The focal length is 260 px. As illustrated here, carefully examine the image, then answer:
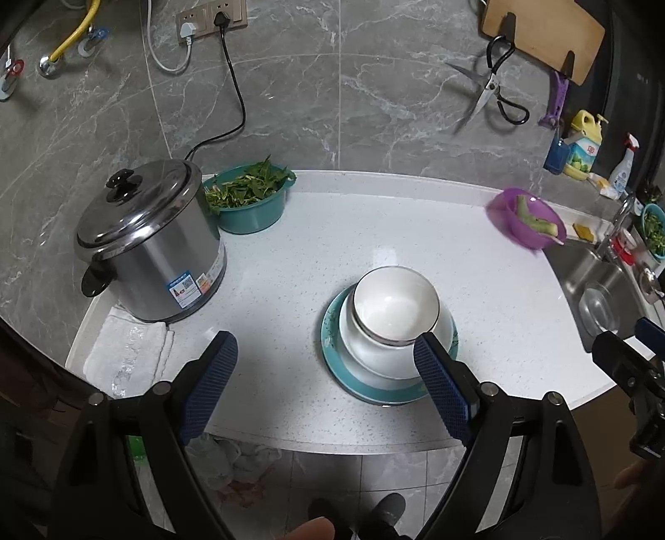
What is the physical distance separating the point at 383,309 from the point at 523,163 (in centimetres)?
65.1

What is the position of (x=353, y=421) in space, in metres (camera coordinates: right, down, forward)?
(0.029, 0.210, 0.316)

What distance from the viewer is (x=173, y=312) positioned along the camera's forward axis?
1.307 ft

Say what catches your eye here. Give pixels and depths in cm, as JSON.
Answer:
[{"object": "white counter", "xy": [291, 270], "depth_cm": 49.5}, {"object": "white towel", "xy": [128, 354], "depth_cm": 34.6}, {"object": "smaller dark-rimmed white bowl", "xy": [396, 306], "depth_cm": 35.3}, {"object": "teal plate", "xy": [333, 362], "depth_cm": 36.1}, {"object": "steel cooker", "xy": [149, 249], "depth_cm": 31.6}]

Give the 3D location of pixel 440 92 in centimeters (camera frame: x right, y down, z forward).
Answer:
(24.3, -39.7, 44.2)

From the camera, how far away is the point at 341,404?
0.33 meters

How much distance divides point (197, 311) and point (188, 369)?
40.4cm

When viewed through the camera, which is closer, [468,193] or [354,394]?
[354,394]

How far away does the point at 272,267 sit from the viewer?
0.50 meters

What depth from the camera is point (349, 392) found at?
34.4 cm

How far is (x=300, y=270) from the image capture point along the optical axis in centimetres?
49.6

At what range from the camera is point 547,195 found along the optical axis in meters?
0.64

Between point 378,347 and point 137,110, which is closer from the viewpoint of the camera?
point 378,347

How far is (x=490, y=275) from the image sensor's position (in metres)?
0.49

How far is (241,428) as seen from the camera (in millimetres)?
300

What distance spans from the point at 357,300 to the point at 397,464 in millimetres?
1166

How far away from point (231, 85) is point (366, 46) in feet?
1.02

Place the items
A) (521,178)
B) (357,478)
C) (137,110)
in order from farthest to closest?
(357,478) → (521,178) → (137,110)
